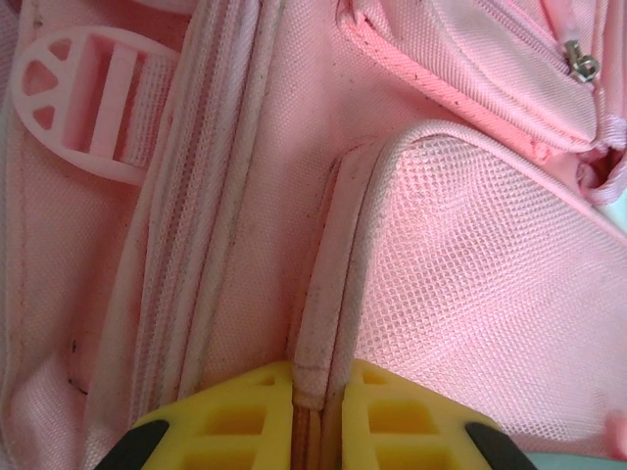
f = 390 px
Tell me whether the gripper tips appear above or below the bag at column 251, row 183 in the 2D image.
below

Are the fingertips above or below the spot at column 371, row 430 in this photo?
above

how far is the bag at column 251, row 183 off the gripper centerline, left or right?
left by 1.5 centimeters

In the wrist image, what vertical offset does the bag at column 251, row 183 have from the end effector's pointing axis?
up by 4.4 centimeters

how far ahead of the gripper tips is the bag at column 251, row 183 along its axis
approximately 1.6 centimeters

